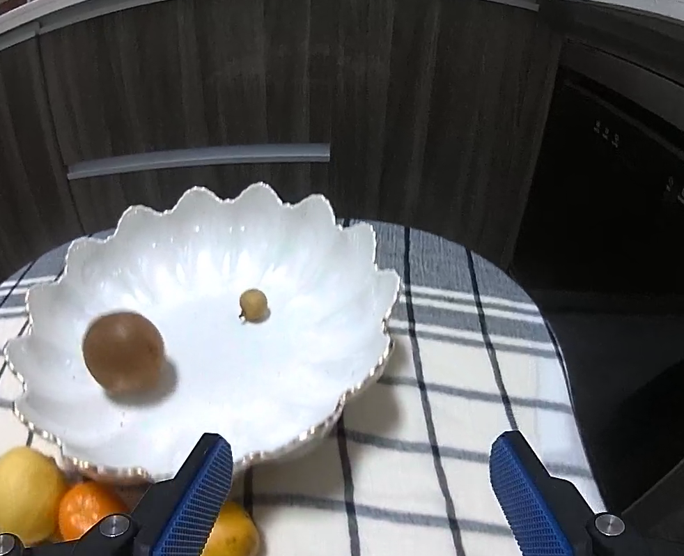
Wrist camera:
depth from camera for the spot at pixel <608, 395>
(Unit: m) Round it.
0.52 metres
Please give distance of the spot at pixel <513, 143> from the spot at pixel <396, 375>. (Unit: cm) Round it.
65 centimetres
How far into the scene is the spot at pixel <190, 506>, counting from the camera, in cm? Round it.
8 centimetres
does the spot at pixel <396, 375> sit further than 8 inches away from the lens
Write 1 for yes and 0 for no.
1
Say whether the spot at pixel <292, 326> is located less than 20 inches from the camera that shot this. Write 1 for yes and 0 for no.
1
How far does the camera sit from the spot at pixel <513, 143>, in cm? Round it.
78 centimetres
